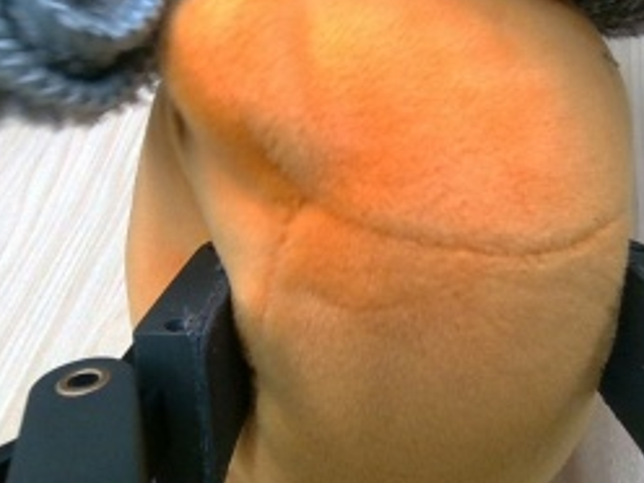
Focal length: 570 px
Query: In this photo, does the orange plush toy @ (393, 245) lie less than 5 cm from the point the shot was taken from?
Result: no
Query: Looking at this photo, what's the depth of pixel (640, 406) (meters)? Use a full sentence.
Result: The camera is separated from pixel (640, 406) by 0.079 m.
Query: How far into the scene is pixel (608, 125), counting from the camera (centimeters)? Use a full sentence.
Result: Looking through the camera, pixel (608, 125) is about 7.1 cm away.
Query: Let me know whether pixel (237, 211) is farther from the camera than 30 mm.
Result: yes
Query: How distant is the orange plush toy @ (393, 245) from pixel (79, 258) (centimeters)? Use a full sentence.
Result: The estimated distance from the orange plush toy @ (393, 245) to pixel (79, 258) is 24.2 cm.
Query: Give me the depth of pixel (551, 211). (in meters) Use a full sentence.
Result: From where the picture was taken, pixel (551, 211) is about 0.066 m away.
